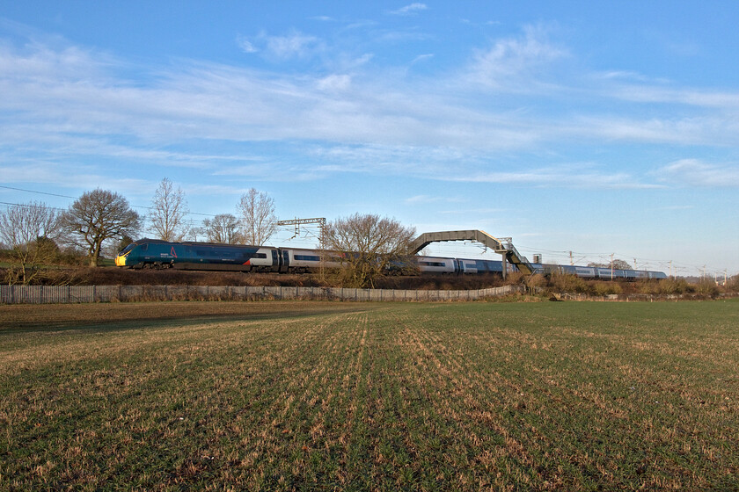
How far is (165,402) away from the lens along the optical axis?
819 centimetres

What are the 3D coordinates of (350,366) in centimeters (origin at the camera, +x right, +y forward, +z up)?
(-42, 1182, -269)

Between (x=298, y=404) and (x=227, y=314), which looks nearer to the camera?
(x=298, y=404)

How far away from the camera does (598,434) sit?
6.79 m

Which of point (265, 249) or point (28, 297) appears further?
point (265, 249)

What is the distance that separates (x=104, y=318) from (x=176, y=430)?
2613 centimetres

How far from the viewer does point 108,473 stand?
17.5 ft

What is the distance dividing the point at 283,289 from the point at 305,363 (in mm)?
40522

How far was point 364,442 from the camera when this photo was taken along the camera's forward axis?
635cm

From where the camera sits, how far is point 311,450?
6.05 metres

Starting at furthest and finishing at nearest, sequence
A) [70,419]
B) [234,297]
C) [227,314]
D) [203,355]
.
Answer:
[234,297] > [227,314] > [203,355] > [70,419]

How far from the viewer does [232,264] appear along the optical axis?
53312mm

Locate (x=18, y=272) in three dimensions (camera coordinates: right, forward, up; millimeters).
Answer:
(-26390, 39969, -2020)

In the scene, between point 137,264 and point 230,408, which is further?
point 137,264

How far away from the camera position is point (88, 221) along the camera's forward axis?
60969mm

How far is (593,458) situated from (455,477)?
5.58 feet

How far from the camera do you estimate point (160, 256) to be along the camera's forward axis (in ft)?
160

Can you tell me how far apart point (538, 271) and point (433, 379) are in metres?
64.2

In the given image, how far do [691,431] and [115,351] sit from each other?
1286cm

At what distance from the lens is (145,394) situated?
8.76 m

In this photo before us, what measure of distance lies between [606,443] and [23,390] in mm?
9168

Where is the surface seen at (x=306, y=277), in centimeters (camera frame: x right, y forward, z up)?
(-699, 5897, -347)

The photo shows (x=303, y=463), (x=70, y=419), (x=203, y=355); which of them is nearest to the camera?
(x=303, y=463)
